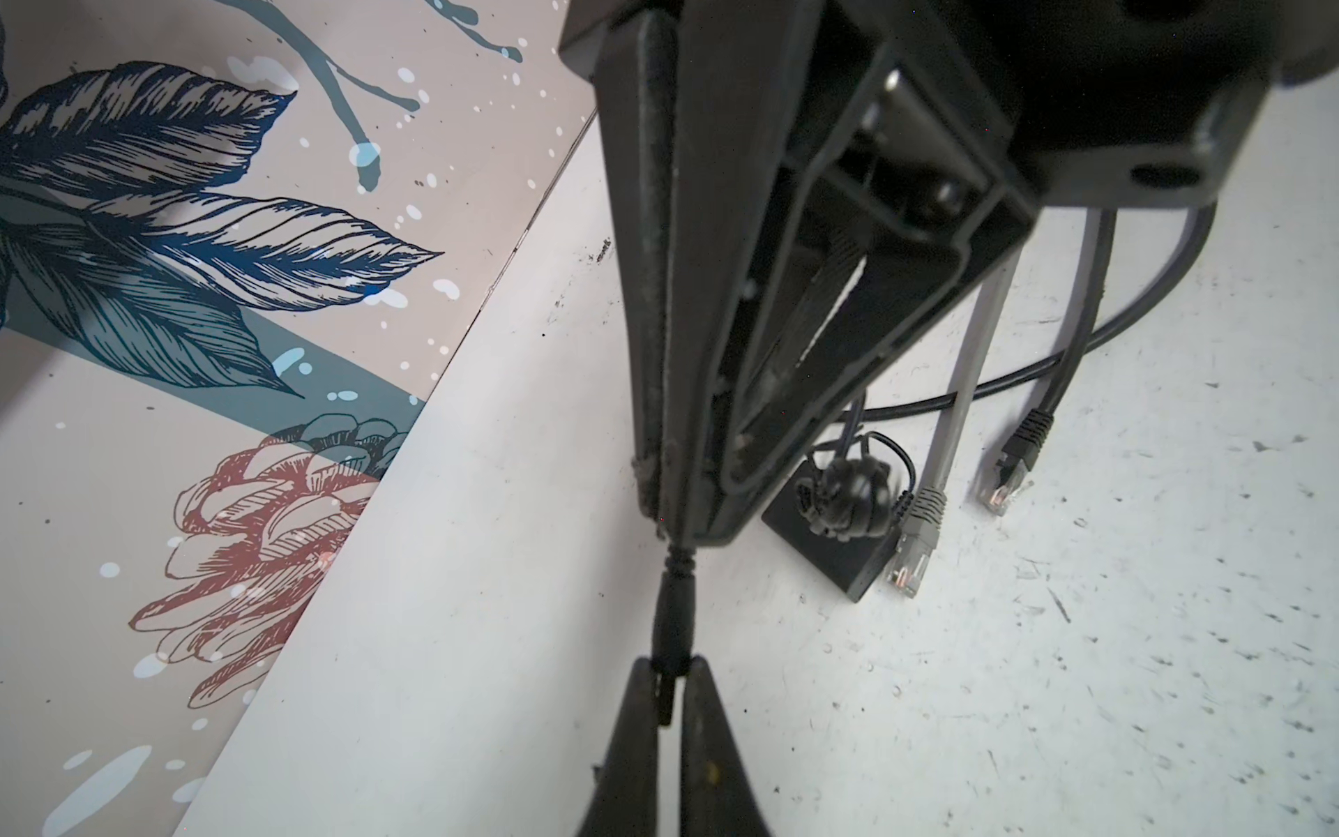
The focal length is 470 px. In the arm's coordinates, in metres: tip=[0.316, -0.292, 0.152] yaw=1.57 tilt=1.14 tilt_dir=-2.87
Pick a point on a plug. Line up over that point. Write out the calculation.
Plug: at (674, 610)
Spot straight below the gripper: (830, 716)
Offset right in the picture: about 0.008 m, after correcting for the viewing angle (in raw pixels, the point is left of the landing spot)
Offset up in the picture: about 0.009 m
Picture right, in the arm's axes = (cos(yaw), sin(yaw)) = (cos(1.57), sin(1.57)) = (0.001, 1.000)
Picture up, in the arm's axes = (-sin(yaw), cos(yaw)) = (-1.000, 0.001)
Move = offset right * picture right + offset up * picture up = 0.008 * (0.001, 1.000) + 0.009 * (-1.000, 0.001) = (-0.009, 0.008) m
Target = tip + move = (0.316, -0.292) + (-0.009, 0.008) = (0.307, -0.284) m
Distance to move = sqrt((-0.009)^2 + 0.008^2) = 0.012 m
Lined up before the move (within 0.02 m)? 0.012 < 0.02, so yes
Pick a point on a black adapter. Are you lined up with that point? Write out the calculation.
Black adapter: at (832, 555)
Spot straight below the gripper: (830, 716)
Offset right in the picture: about 0.016 m
Offset up in the picture: about 0.057 m
Picture right, in the arm's axes = (cos(yaw), sin(yaw)) = (cos(1.57), sin(1.57)) = (0.001, 1.000)
Picture up, in the arm's axes = (-sin(yaw), cos(yaw)) = (-1.000, 0.001)
Move = offset right * picture right + offset up * picture up = 0.016 * (0.001, 1.000) + 0.057 * (-1.000, 0.001) = (-0.057, 0.016) m
Target = tip + move = (0.316, -0.292) + (-0.057, 0.016) = (0.259, -0.276) m
Distance to move = sqrt((-0.057)^2 + 0.016^2) = 0.059 m
Lined up (within 0.02 m)? 0.059 >= 0.02, so no
